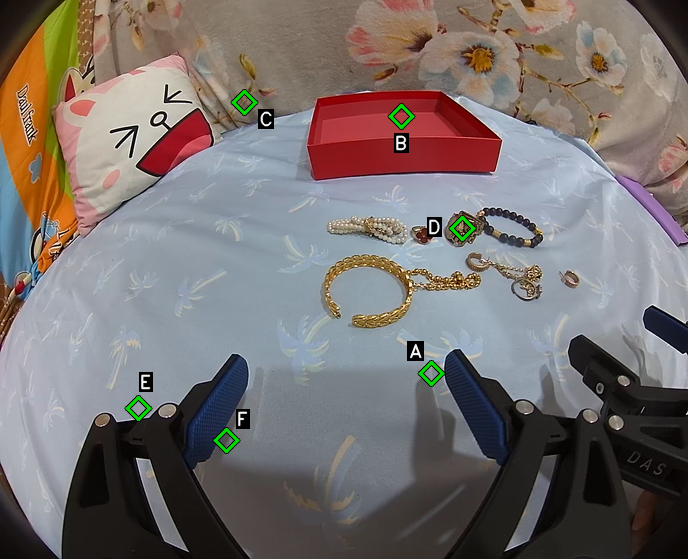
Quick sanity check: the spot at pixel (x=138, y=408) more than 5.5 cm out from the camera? yes
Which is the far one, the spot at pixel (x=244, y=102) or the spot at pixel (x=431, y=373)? spot at pixel (x=244, y=102)
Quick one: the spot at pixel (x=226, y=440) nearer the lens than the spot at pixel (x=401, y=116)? yes
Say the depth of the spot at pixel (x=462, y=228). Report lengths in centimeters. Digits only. 19.7
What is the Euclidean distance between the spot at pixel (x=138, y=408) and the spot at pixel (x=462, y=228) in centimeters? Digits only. 27.4
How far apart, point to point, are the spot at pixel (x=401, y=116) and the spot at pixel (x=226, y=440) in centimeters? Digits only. 52.9
